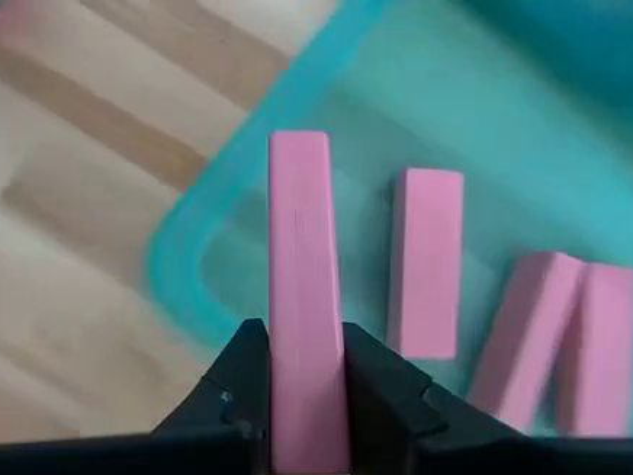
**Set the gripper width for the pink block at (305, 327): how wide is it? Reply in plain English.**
The true width of the pink block at (305, 327) is 1.3 cm.

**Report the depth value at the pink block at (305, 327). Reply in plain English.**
As far as I can tell, the pink block at (305, 327) is 9.1 cm from the camera.

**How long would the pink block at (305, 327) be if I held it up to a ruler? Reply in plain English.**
At its longest, the pink block at (305, 327) measures roughly 7.1 cm.

